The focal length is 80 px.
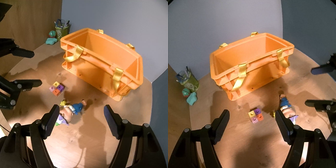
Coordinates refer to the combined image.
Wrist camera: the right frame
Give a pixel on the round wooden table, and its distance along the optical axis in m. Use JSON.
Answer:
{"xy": [246, 139], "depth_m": 0.208}

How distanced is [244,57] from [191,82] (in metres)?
0.343

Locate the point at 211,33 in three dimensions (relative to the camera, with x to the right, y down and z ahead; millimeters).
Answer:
(-212, -277, 315)

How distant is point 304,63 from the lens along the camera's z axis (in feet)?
1.198

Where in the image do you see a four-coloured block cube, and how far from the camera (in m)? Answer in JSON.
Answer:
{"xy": [255, 116], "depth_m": 0.238}

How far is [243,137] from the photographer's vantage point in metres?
0.216

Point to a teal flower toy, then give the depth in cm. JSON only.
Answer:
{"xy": [192, 99], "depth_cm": 33.8}

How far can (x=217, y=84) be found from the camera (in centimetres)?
20.7

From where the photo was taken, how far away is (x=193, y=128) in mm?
246

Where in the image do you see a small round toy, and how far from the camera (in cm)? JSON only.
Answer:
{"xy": [186, 92], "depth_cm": 32.5}

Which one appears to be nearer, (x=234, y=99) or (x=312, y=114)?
(x=312, y=114)

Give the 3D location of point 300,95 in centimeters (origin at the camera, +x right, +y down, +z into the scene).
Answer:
(19.0, 4.3, 26.3)

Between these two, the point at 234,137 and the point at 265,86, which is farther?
the point at 265,86

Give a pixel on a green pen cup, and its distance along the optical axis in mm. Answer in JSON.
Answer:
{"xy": [190, 82], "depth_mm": 349}

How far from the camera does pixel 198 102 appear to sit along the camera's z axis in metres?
0.345

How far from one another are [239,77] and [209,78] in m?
0.319

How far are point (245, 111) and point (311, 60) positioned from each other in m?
0.477

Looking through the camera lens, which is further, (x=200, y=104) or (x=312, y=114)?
(x=200, y=104)

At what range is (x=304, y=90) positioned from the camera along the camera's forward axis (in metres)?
0.270

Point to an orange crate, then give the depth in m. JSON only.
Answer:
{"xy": [259, 76], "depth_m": 0.294}

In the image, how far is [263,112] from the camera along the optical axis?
25.9 centimetres

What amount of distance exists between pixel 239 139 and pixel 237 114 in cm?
9.6

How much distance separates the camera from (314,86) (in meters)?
0.265
